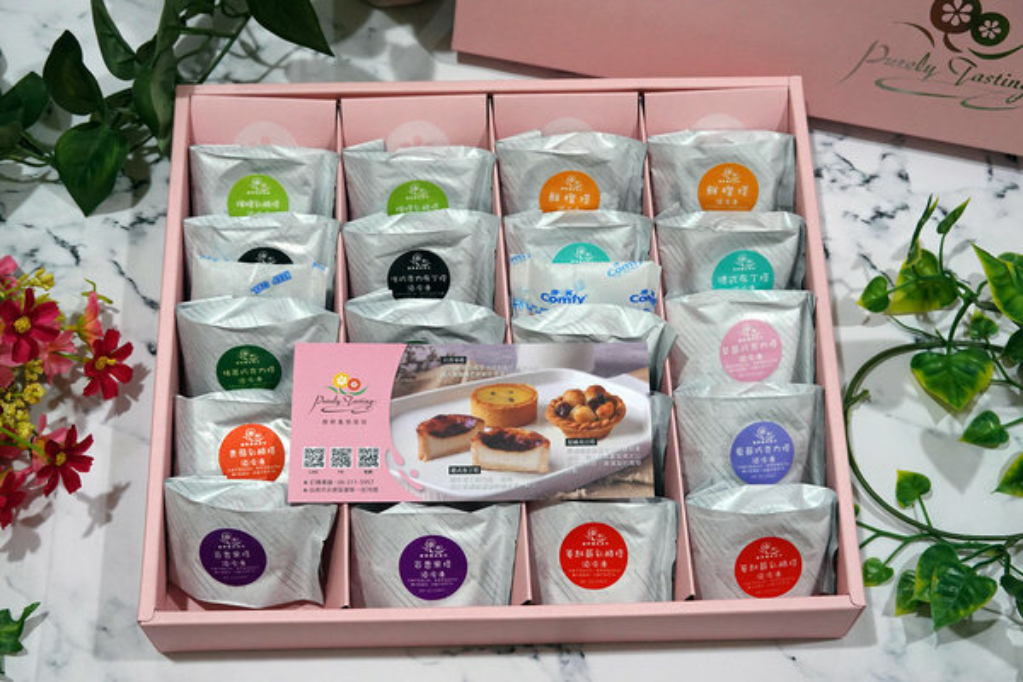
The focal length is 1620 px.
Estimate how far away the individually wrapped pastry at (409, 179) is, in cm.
103.8
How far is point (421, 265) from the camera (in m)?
0.999
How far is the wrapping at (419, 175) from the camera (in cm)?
103.8
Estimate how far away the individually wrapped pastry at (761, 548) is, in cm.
96.3
